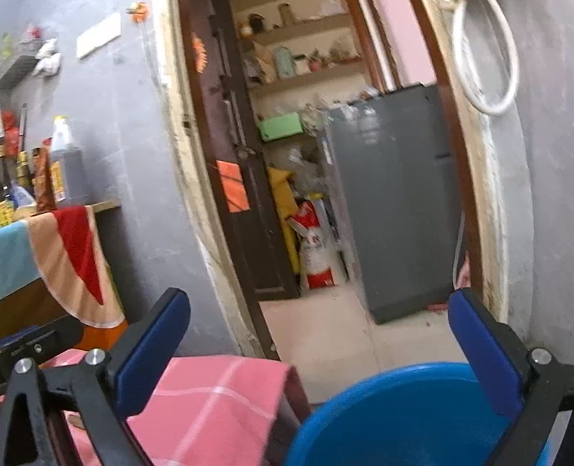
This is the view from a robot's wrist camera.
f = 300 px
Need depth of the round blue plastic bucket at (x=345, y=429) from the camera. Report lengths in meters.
About 0.319 meters
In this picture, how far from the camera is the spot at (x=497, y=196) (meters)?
About 0.603 meters
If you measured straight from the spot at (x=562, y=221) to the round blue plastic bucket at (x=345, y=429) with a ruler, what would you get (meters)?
About 0.624 meters
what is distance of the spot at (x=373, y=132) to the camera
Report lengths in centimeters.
About 96.1 centimeters
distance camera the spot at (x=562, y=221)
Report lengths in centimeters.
About 46.5 centimeters
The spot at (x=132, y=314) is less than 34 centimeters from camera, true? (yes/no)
No
